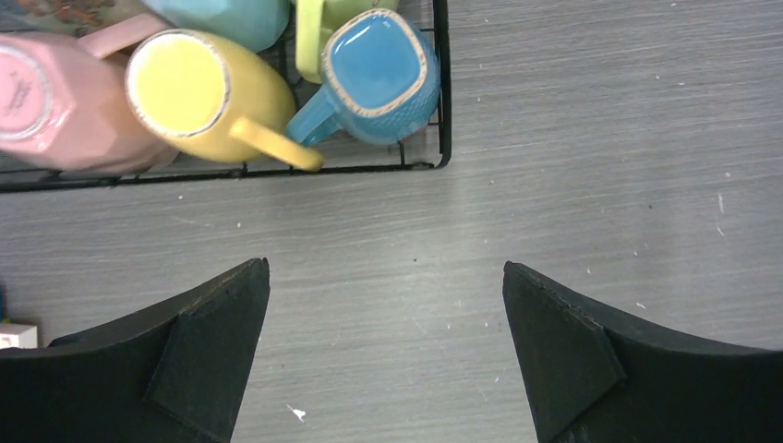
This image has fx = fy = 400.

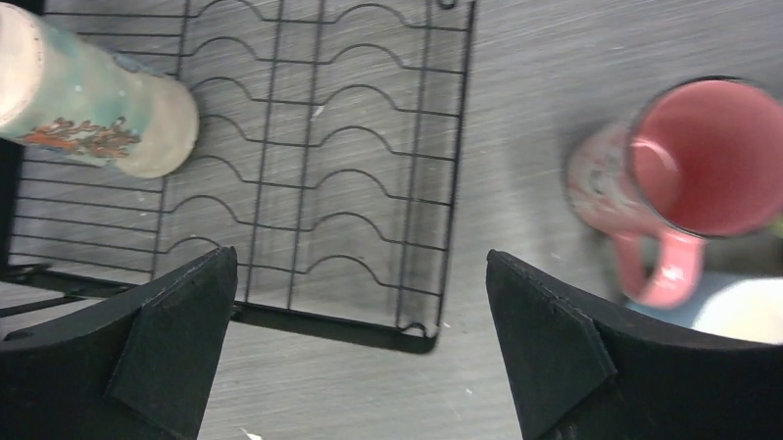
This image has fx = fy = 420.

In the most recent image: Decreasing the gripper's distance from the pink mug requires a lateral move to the right.
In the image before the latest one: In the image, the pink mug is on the left.
